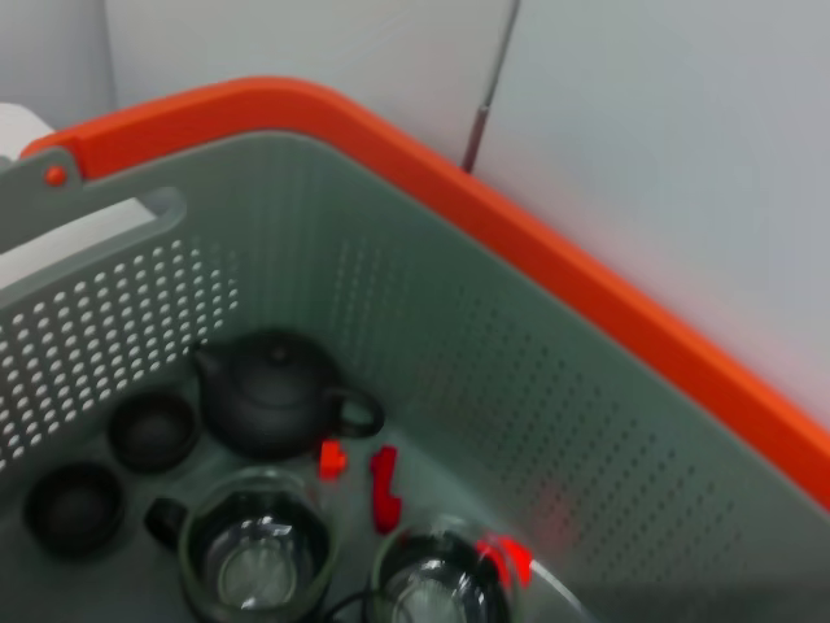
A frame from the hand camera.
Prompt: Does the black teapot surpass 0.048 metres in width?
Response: yes

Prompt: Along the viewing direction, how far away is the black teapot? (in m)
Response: about 0.441 metres

